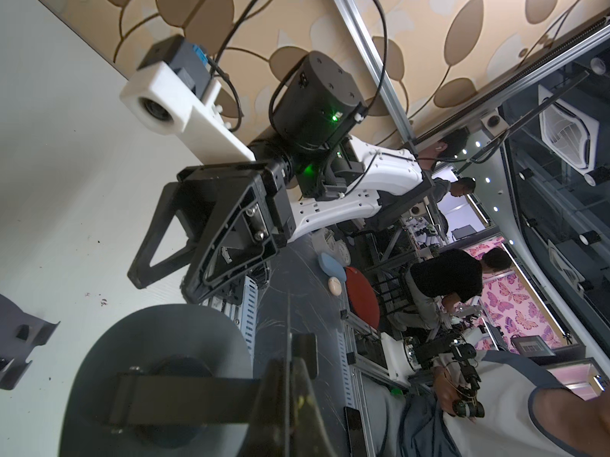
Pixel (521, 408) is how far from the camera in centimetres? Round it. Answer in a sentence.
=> Pixel (521, 408) sits about 79 cm away.
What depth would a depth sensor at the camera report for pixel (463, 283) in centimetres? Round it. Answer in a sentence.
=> It's 243 cm away.
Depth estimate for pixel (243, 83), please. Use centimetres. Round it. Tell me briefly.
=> Maybe 60 cm.
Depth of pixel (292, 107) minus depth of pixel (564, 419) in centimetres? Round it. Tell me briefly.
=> Looks like -49 cm.
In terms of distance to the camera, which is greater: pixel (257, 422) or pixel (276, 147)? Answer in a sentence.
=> I'd go with pixel (276, 147).
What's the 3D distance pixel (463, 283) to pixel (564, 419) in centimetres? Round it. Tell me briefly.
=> 187 cm
